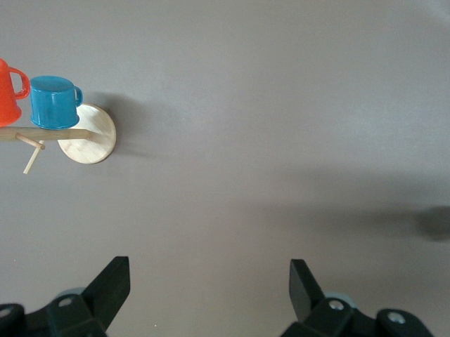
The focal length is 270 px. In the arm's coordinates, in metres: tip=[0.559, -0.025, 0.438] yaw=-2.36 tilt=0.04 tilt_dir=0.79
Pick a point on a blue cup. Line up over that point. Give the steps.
Blue cup: at (55, 97)
Going straight down, the gripper lands at: (230, 181)
Error right in the picture ≈ -0.280 m
Error up in the picture ≈ 0.162 m
Picture right, in the arm's axes = (cos(yaw), sin(yaw)) = (cos(-2.36), sin(-2.36)) = (-0.710, -0.704)
Picture up, in the arm's axes = (-sin(yaw), cos(yaw)) = (0.704, -0.710)
Move = error right × picture right + error up × picture up = -0.280 × (-0.710, -0.704) + 0.162 × (0.704, -0.710) = (0.313, 0.082) m
Target = tip + move = (0.559, -0.025) + (0.313, 0.082) = (0.872, 0.057) m
Length of the move = √(0.313² + 0.082²) = 0.324 m
Already lined up (within 0.02 m)? 0.324 ≥ 0.02, so no
